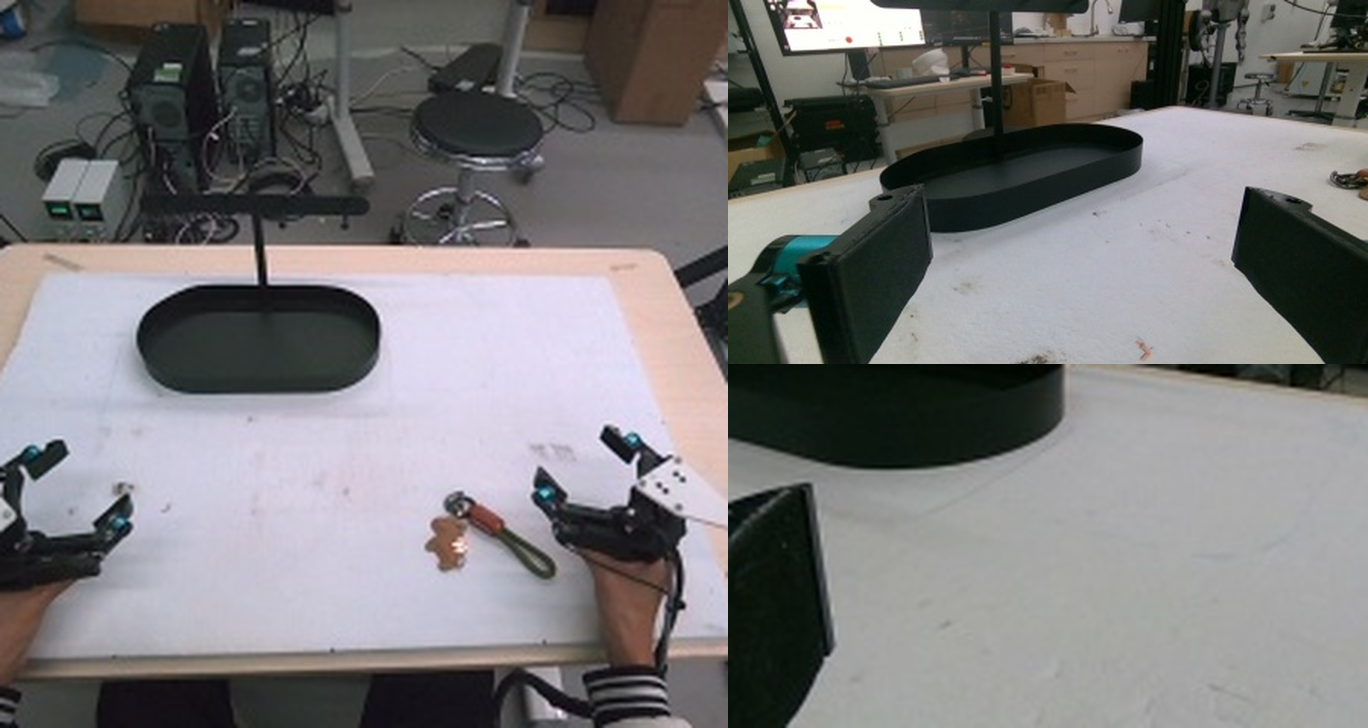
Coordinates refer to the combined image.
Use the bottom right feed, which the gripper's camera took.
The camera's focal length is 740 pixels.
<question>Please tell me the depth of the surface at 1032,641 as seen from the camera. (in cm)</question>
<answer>Roughly 22.6 cm.</answer>
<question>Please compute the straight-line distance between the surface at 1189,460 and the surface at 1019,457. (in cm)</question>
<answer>Roughly 8.1 cm.</answer>
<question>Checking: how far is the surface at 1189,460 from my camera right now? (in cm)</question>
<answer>Roughly 34.4 cm.</answer>
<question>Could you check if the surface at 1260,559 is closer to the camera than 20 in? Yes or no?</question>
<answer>Yes.</answer>
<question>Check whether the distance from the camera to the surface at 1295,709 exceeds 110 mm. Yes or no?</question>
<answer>Yes.</answer>
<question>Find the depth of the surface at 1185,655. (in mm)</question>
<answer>Roughly 217 mm.</answer>
